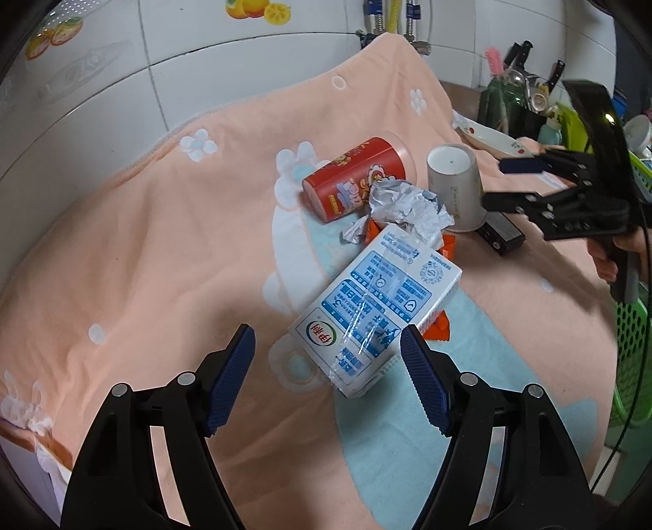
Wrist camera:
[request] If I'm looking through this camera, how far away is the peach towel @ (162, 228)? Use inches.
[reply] The peach towel @ (162, 228) lies at roughly 7.9 inches from the camera.
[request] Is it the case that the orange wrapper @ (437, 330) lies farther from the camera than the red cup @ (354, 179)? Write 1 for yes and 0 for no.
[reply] 0
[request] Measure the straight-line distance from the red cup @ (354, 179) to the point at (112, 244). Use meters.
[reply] The segment joining the red cup @ (354, 179) and the point at (112, 244) has a length of 0.253 meters.
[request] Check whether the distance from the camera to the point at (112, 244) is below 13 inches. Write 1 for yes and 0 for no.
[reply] 1
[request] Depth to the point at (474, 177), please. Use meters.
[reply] The point at (474, 177) is at a depth of 0.205 meters.
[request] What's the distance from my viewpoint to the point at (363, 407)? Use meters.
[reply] Seen from the camera, the point at (363, 407) lies at a depth of 0.159 meters.
